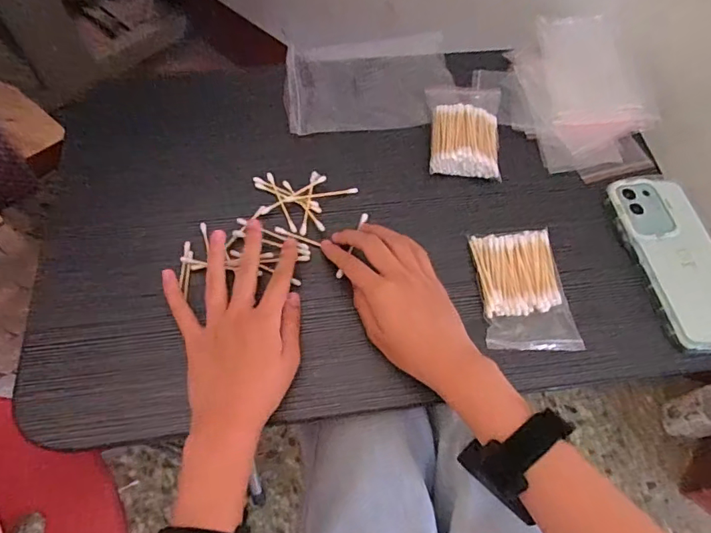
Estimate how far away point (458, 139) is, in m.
0.48
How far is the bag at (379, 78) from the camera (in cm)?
53.3
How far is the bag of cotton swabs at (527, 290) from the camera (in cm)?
41.2
